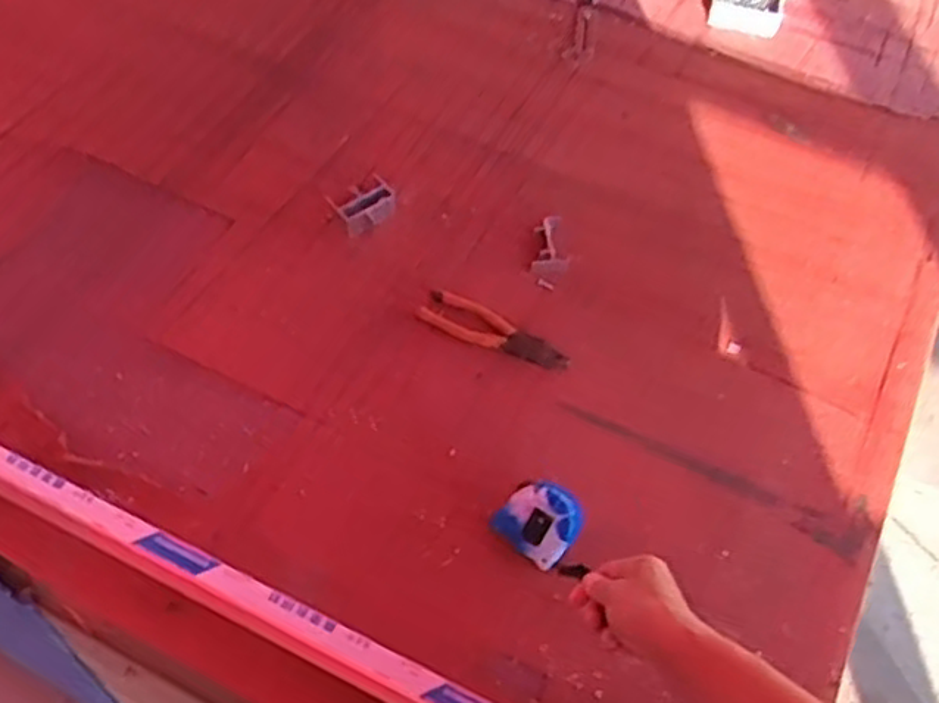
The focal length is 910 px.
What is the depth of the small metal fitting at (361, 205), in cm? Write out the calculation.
Edges: (338, 218), (395, 190)
Real size across the line of sight ≈ 7.5 cm
Apparent size = √((395 - 338)² + (218 - 190)²) = 64 px
Distance = focal length × real size / apparent size = 910 × 7.5 / 64 = 106.6 cm
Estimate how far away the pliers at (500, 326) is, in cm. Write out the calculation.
Edges: (424, 306), (564, 369)
Real size across the line of sight ≈ 16.8 cm
Apparent size = √((564 - 424)² + (369 - 306)²) = 154 px
Distance = focal length × real size / apparent size = 910 × 16.8 / 154 = 99.3 cm
